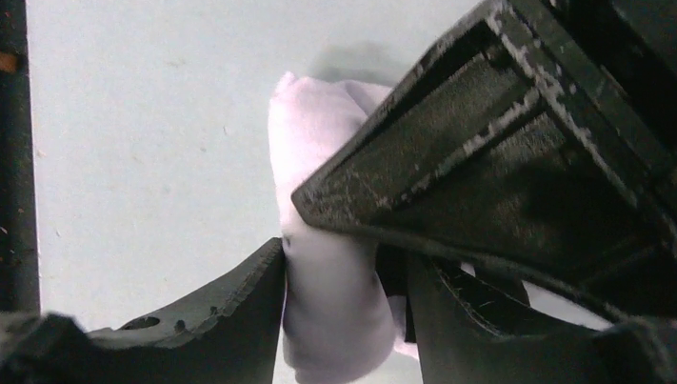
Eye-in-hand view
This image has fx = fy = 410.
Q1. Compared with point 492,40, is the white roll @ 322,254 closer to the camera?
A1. No

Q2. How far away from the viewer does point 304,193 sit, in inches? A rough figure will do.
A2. 5 inches

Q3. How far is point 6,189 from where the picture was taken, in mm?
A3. 162 millimeters

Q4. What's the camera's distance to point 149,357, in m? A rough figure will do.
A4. 0.05 meters

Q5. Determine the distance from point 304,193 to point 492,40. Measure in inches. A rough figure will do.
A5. 3 inches

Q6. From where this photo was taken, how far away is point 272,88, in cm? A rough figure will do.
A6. 17 centimeters

